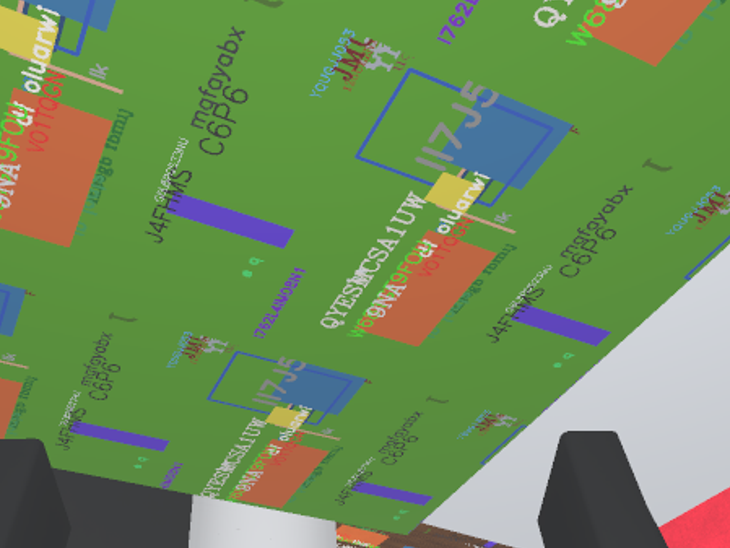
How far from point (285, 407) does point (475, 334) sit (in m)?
0.062

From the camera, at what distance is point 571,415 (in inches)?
13.93

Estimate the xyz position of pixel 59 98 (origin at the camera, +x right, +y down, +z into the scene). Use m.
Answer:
(-0.062, -0.035, 0.151)

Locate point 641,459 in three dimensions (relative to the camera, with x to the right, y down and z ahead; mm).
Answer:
(134, 90, 385)

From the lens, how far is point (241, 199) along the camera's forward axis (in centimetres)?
17.3

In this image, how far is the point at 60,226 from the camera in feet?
0.573

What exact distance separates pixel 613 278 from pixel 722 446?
22.5 cm

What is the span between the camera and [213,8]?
0.141m

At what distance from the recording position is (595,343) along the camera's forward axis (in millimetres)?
221

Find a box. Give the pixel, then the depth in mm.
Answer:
[291,145], 164 mm

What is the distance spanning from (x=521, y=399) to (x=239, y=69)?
0.138 meters

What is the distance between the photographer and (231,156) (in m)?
0.165

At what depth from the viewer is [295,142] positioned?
0.536 ft

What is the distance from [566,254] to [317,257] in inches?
2.45

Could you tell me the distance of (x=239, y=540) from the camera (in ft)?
1.408
